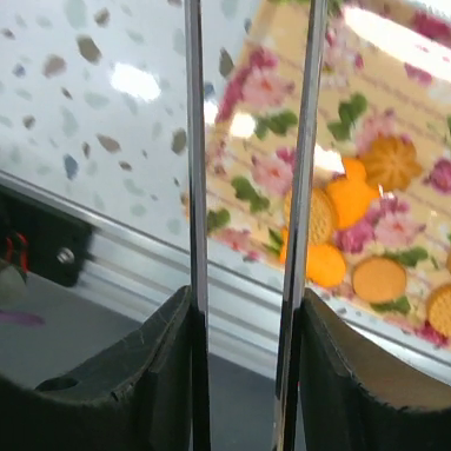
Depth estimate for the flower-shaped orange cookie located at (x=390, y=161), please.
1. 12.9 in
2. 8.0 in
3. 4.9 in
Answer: 1
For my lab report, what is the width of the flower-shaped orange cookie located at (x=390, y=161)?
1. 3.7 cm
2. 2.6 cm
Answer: 1
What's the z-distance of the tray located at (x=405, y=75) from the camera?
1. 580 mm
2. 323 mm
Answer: 2
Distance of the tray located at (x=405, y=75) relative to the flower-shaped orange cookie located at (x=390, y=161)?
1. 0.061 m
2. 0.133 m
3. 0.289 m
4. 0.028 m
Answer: 1
